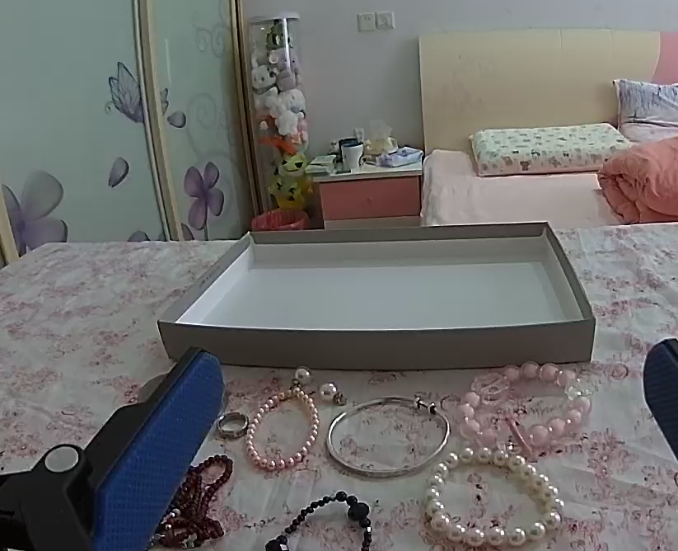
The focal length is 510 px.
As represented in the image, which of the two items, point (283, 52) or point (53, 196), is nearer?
point (53, 196)

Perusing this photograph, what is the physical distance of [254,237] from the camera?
571mm

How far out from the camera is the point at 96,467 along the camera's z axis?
0.076 metres

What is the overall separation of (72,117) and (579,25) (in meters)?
2.174

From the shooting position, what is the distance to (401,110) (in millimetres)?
2337

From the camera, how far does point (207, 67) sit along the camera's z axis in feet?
6.693

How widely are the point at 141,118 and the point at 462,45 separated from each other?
1441mm

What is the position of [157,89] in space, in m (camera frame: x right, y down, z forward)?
(-0.666, -0.624, 1.641)

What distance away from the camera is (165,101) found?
1.719 m

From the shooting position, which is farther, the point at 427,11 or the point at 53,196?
the point at 427,11

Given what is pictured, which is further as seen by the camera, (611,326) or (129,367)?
(129,367)

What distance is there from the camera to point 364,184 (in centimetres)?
214.8

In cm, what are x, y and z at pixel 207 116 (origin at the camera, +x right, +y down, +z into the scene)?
(-58.7, -65.9, 207.4)

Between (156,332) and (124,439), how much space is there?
1.288 feet

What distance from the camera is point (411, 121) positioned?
2348 millimetres

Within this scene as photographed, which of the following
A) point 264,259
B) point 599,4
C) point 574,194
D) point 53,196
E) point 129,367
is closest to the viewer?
point 129,367

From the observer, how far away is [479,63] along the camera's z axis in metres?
2.111

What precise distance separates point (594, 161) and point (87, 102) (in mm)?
1804

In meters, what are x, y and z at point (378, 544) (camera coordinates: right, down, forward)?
(0.013, 0.132, 0.224)

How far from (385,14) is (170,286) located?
2.073 meters

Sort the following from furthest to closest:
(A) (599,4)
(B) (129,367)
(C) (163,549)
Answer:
(A) (599,4) > (B) (129,367) > (C) (163,549)

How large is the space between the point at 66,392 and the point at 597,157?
1913 millimetres

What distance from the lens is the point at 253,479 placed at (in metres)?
0.276
